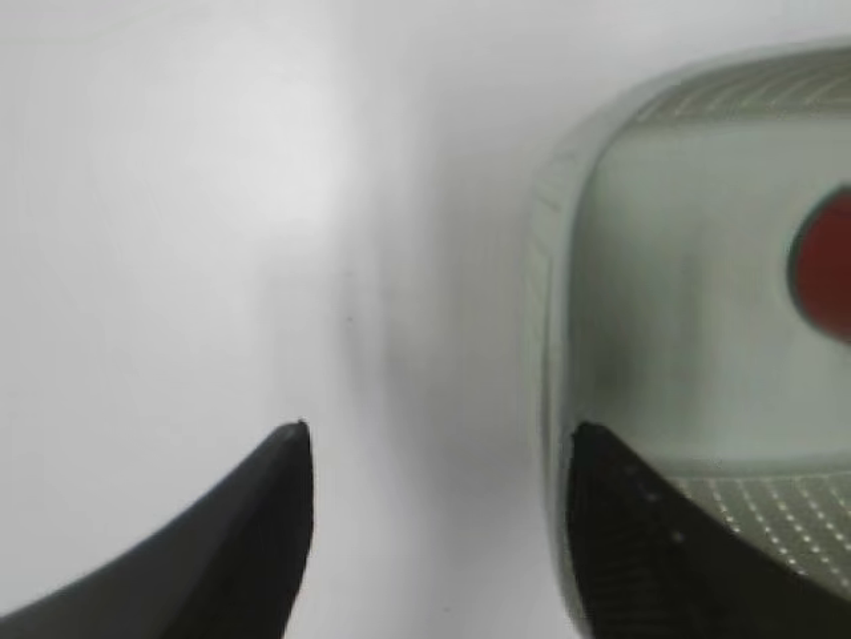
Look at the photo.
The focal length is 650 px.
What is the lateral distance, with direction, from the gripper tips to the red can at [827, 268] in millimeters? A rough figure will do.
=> right 131 mm
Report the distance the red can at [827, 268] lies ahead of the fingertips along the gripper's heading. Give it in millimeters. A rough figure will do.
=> 110 mm
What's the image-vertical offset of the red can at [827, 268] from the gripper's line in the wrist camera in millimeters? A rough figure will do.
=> up 6 mm
